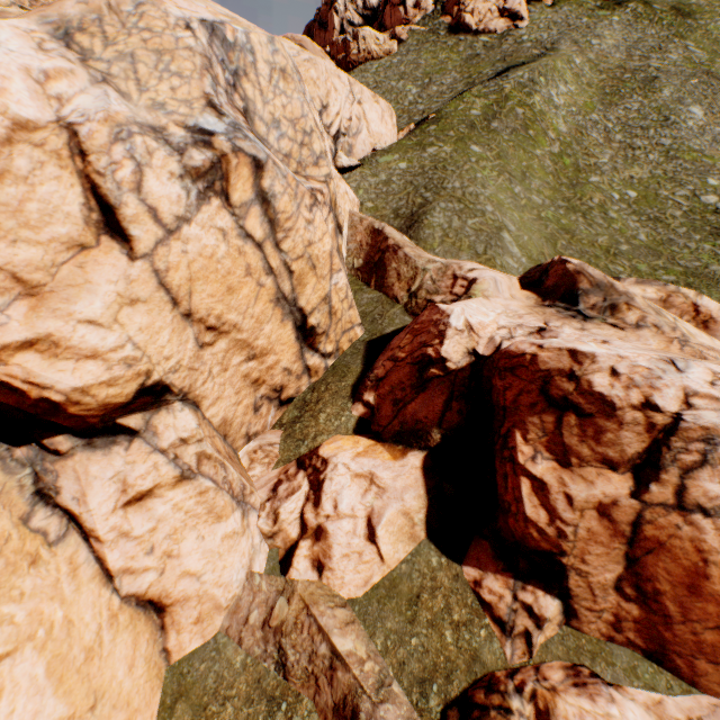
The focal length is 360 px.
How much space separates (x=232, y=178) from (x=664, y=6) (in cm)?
8492

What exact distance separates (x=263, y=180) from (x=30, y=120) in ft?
19.7

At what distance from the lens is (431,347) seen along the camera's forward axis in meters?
16.4

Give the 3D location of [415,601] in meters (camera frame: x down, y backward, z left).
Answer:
(8.04, -11.99, -1.86)

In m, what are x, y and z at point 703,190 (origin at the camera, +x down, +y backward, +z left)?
(-14.81, -31.50, -30.07)

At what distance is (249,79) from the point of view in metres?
13.6

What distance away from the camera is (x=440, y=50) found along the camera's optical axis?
193 feet

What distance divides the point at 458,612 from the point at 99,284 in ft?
47.3

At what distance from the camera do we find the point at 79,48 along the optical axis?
1026cm

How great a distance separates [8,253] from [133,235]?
265cm

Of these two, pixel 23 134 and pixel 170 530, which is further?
pixel 170 530

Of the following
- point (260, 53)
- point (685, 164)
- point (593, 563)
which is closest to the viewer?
point (593, 563)

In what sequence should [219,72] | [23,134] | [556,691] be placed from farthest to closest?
[219,72] → [556,691] → [23,134]

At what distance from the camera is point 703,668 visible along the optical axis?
9914mm

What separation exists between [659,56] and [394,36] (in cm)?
4023

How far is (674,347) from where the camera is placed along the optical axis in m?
16.2

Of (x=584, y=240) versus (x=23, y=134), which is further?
(x=584, y=240)

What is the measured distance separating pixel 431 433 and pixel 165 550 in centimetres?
1008

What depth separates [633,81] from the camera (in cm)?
4478

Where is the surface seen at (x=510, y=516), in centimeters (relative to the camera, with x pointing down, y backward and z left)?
(526, -1205, -503)

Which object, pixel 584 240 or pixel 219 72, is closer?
pixel 219 72

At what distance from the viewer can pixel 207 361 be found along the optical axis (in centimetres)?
1262

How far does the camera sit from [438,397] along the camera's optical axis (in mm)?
15312
